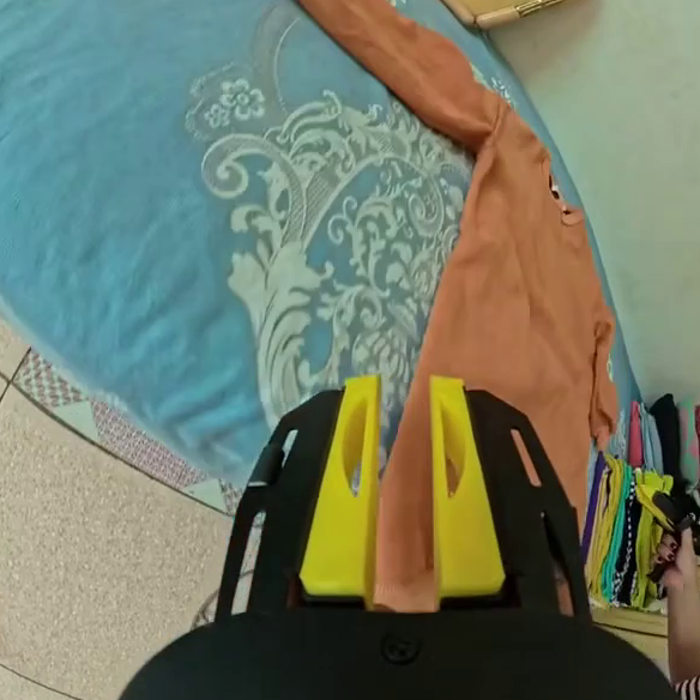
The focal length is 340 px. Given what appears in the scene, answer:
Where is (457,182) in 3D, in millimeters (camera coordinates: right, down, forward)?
(141, -238, 428)

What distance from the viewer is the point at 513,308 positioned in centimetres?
46.3

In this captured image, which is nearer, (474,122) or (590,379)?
(474,122)

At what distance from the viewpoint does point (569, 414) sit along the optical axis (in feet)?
1.916

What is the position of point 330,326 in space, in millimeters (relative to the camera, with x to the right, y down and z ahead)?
(-16, -19, 269)

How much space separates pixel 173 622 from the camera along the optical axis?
0.615 metres

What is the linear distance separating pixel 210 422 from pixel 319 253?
15.4 centimetres

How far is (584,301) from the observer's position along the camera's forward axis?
72.5 cm

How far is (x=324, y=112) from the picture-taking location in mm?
295

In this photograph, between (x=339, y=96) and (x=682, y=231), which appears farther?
(x=682, y=231)

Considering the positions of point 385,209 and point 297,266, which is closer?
point 297,266

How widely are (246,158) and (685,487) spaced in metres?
1.757

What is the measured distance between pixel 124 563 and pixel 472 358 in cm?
86.0

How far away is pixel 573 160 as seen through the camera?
80.9 centimetres

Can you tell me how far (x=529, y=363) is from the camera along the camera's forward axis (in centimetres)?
47.8

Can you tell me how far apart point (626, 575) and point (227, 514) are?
1.050 m

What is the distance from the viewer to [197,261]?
0.687 ft

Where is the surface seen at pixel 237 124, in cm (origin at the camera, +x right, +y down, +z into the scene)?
(-9.5, -18.3, 23.7)

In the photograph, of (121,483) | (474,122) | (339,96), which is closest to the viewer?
(339,96)

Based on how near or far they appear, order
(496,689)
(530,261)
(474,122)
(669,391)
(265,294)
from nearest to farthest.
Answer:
1. (496,689)
2. (265,294)
3. (474,122)
4. (530,261)
5. (669,391)

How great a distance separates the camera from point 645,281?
37.17 inches

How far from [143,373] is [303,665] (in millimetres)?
201

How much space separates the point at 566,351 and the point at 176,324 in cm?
67.7
